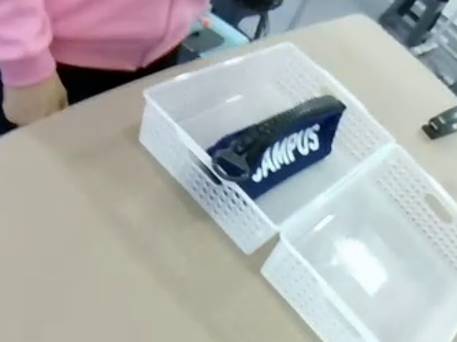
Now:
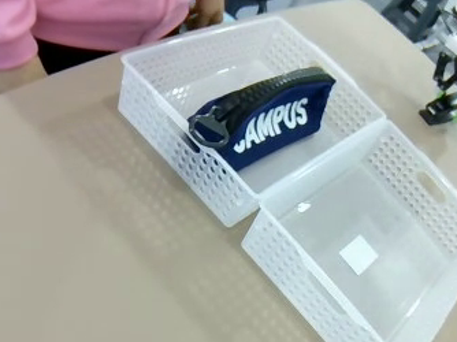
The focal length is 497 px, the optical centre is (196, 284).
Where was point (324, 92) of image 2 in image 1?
[336, 118]
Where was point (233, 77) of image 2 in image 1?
[246, 103]
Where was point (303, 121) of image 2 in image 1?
[315, 146]
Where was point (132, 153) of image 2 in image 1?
[154, 184]
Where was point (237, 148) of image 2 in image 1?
[254, 177]
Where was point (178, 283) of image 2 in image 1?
[203, 311]
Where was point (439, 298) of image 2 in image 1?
[447, 317]
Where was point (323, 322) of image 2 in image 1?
out of view
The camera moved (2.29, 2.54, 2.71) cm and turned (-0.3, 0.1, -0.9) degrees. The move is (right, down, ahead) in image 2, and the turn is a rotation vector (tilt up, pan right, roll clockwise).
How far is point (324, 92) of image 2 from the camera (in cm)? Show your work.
Match in image 1: (336, 118)
Lens distortion: too large to triangulate
Depth ≈ 60.2 cm
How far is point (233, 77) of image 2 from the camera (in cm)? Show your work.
Match in image 1: (246, 103)
Lens distortion: too large to triangulate
Depth ≈ 64.0 cm
